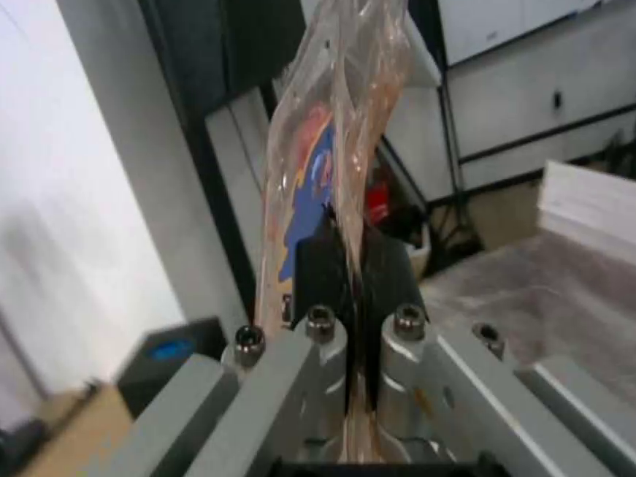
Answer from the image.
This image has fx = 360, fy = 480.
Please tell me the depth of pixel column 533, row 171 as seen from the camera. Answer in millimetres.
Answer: In this image, the depth of pixel column 533, row 171 is roughly 2785 mm.
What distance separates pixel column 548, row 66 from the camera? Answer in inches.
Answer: The range from the camera to pixel column 548, row 66 is 102.7 in.
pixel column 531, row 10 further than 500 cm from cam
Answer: no
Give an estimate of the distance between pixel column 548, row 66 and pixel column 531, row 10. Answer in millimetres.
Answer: Straight-line distance, pixel column 548, row 66 to pixel column 531, row 10: 444 mm.
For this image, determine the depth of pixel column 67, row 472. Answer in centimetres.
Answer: The range from the camera to pixel column 67, row 472 is 71.8 cm.
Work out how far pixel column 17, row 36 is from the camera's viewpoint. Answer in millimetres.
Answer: The distance from the camera to pixel column 17, row 36 is 625 mm.
